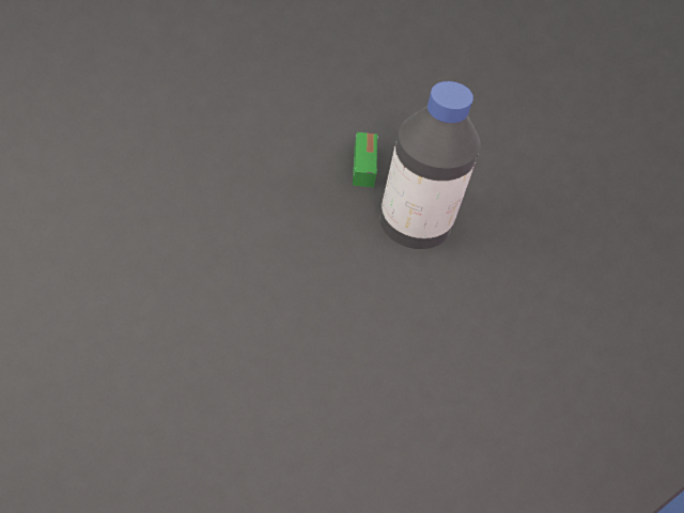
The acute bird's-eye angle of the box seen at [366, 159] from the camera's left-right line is 87 deg.
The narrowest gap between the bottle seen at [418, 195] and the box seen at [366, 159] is 1.9 centimeters.
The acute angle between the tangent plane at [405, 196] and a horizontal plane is 90 deg.
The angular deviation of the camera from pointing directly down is 38 deg.
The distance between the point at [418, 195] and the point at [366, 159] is 9.8 centimeters.
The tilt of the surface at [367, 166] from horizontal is 1 deg.
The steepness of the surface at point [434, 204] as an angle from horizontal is 90 deg.
